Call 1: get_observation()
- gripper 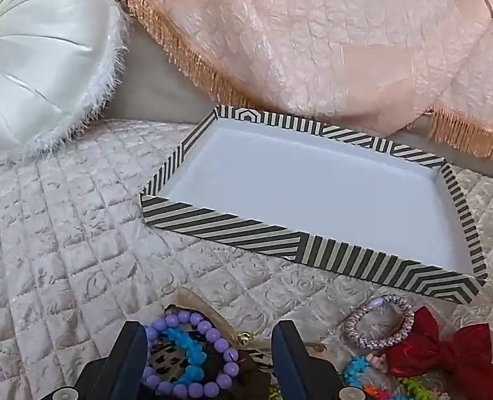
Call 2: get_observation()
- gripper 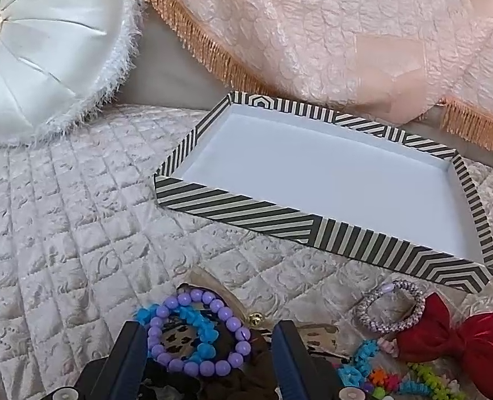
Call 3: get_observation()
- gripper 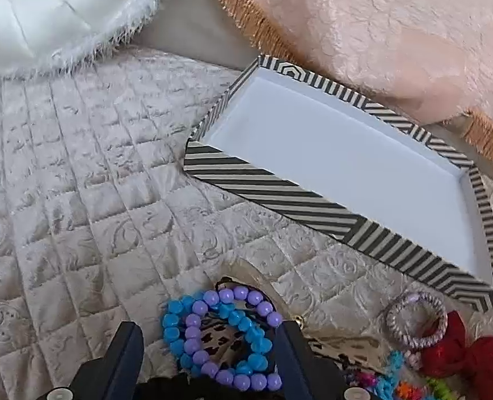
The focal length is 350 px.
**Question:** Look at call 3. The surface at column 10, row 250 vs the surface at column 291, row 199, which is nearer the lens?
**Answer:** the surface at column 10, row 250

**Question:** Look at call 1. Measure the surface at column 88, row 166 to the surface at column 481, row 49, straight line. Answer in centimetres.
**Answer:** 57.8 centimetres

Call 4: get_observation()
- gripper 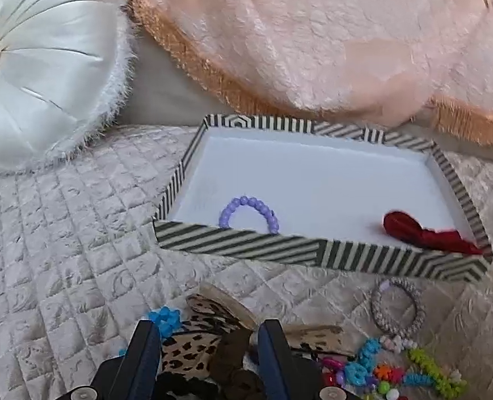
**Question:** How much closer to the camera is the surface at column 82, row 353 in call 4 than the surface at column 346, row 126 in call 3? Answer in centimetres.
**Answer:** 19.3 centimetres

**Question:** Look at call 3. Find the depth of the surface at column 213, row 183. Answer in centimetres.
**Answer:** 29.2 centimetres

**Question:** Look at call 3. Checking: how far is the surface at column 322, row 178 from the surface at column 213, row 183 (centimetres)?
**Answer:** 11.1 centimetres

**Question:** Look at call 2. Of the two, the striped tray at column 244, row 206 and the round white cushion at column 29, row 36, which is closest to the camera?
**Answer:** the striped tray

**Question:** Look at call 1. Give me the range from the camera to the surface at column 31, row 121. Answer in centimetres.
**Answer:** 38.7 centimetres

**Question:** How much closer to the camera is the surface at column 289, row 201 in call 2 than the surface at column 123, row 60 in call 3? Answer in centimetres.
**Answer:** 7.0 centimetres

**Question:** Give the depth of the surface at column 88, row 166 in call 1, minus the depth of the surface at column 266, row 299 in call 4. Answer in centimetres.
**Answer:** 13.2 centimetres

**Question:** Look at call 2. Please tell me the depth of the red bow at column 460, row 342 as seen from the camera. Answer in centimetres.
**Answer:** 21.0 centimetres

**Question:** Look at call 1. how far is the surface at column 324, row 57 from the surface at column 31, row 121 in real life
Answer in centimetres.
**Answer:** 40.2 centimetres

